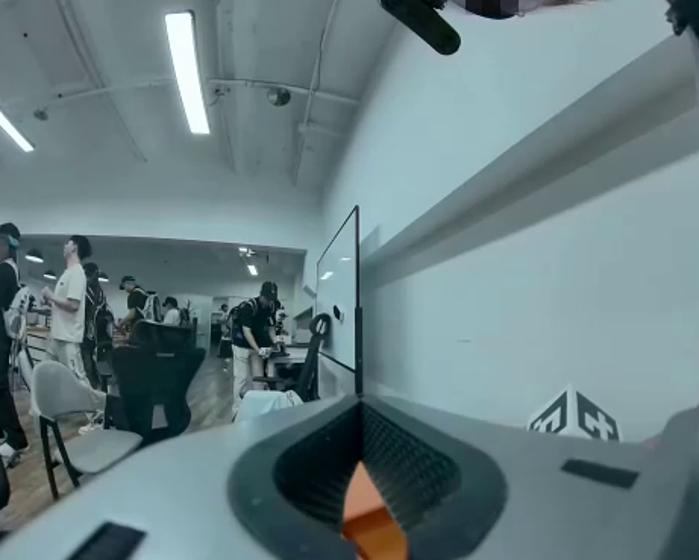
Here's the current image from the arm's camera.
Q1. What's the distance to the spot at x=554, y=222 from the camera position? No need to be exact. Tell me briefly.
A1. The spot at x=554, y=222 sits about 0.5 m away.

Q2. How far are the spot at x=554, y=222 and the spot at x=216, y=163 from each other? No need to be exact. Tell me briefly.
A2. That's roughly 3.8 m.

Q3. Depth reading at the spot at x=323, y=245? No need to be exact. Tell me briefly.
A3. Somewhere near 3.0 m.

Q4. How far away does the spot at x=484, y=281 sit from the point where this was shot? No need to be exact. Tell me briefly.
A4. Depth: 0.7 m.

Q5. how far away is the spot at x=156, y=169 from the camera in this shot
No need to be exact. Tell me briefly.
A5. Maybe 2.6 m.

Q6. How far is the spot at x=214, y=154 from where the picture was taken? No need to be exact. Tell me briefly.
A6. 2.8 m.

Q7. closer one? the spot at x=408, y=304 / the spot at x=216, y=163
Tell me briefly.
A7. It's the spot at x=408, y=304.

